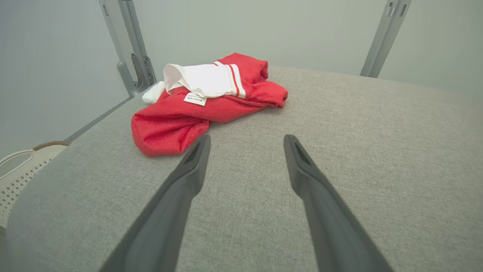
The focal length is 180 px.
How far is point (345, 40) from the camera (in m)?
0.64
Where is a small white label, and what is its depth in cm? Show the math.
Pixel: (194, 99)
Opposite edges: (185, 96), (206, 101)
Span in the image = √((206 − 185)² + (101 − 96)²) = 22 px
Real span ≈ 2.6 cm
Depth = focal length × real span ÷ span in the image = 180 × 2.6 ÷ 22 = 21.3 cm
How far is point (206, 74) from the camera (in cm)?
27.5
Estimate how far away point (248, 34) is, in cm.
71.9
